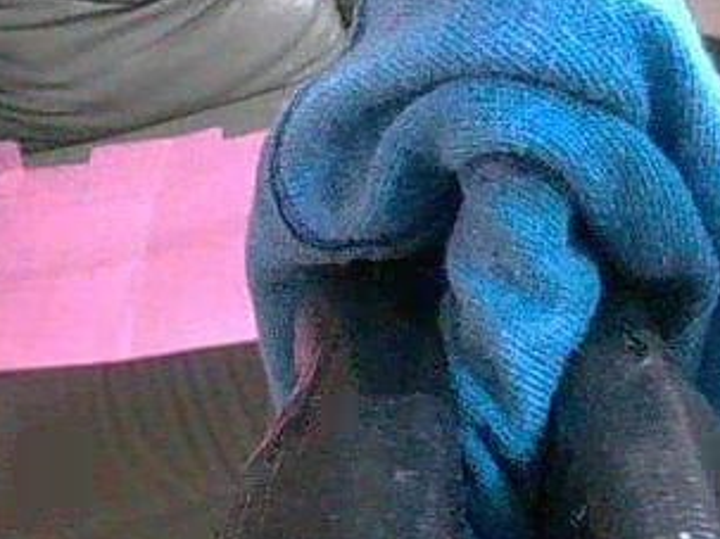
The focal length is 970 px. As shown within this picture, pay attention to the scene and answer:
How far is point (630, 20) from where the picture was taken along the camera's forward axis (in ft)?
0.246

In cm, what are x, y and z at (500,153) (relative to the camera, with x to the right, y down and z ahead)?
(1.1, -0.9, 7.4)

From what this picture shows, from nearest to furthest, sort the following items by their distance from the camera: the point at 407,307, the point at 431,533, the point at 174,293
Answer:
1. the point at 431,533
2. the point at 407,307
3. the point at 174,293

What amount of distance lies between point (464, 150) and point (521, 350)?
1.6 cm

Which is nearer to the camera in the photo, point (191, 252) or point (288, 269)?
point (288, 269)

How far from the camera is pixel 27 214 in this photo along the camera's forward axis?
3.116 feet

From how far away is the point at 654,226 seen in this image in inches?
2.98

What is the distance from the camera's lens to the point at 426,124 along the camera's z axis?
3.03 inches

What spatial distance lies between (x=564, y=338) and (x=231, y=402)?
75.3cm

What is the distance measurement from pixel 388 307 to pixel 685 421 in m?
0.026

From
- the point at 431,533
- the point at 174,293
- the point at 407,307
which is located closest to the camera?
the point at 431,533

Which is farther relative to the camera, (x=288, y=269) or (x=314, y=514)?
(x=288, y=269)

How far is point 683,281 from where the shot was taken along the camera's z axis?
0.260 feet

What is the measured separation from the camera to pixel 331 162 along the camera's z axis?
0.291 ft

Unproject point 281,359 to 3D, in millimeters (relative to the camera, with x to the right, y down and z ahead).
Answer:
(-8, 9, 101)

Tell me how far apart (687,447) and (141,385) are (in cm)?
75.2

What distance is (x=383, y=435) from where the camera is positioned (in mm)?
64

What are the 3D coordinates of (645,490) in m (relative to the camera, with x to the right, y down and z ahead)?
(0.018, 0.014, 0.060)

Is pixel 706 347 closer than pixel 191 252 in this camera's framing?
Yes

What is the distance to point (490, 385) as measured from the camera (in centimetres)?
7.1

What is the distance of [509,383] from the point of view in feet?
0.229

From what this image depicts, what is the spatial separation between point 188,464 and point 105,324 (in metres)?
0.141

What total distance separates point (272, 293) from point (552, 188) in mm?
34
